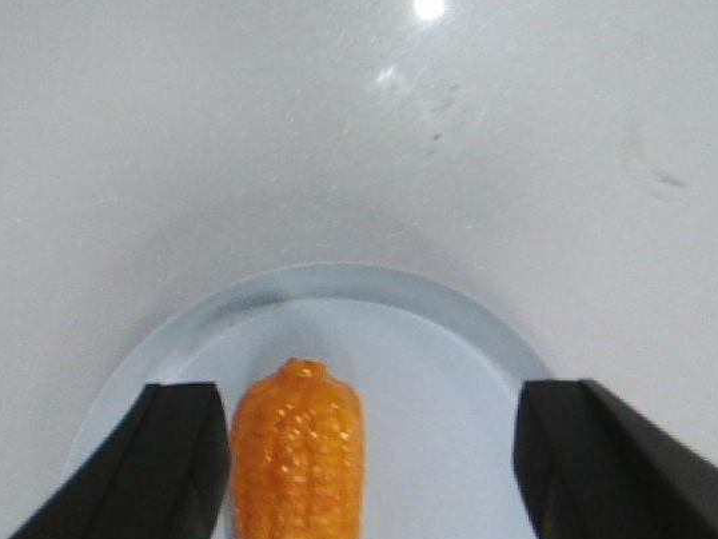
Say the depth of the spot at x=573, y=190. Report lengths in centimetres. about 25.0cm
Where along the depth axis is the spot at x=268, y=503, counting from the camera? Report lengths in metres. about 0.192m
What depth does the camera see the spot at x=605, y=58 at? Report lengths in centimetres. about 25.4cm
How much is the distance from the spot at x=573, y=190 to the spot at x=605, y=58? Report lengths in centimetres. about 5.3cm
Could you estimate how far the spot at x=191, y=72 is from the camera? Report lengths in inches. about 9.6in
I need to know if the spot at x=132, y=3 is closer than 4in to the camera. nope
